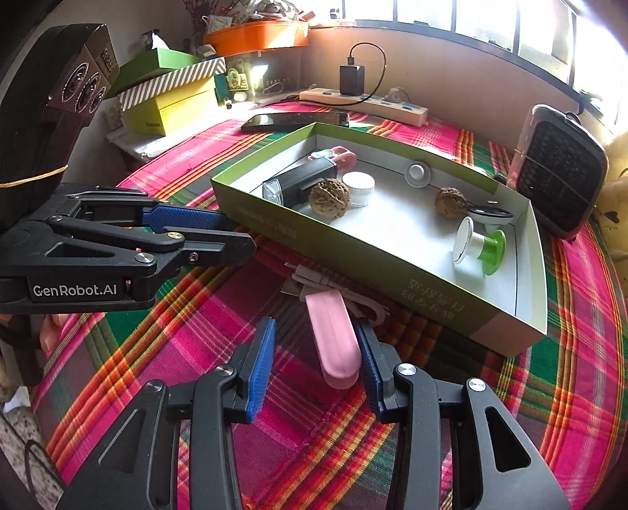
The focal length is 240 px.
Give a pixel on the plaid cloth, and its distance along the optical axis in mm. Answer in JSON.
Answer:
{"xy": [165, 345], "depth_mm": 122}

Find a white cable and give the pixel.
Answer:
[349,296]

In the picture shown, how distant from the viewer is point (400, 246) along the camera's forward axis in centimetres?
16.4

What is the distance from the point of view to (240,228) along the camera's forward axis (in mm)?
181

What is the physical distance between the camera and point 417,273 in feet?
0.360

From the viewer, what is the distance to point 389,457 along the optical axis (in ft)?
0.274

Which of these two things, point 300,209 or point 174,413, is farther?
point 300,209

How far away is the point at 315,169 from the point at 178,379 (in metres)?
0.177

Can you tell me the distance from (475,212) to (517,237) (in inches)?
2.30

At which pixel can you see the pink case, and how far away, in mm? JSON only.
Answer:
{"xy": [334, 337], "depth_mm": 104}

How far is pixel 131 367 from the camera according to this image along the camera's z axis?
11.1 centimetres

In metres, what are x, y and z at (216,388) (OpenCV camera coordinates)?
(-0.031, 0.041, 0.067)

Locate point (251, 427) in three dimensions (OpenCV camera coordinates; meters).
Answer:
(-0.030, 0.080, 0.096)

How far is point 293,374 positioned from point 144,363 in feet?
0.309

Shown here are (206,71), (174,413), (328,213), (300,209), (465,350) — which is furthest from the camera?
(206,71)

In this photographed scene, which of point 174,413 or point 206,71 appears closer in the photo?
point 174,413

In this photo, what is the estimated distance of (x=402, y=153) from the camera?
208 mm

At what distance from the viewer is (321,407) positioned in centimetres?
10.3

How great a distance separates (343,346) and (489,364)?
9.6cm

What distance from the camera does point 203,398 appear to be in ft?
0.202
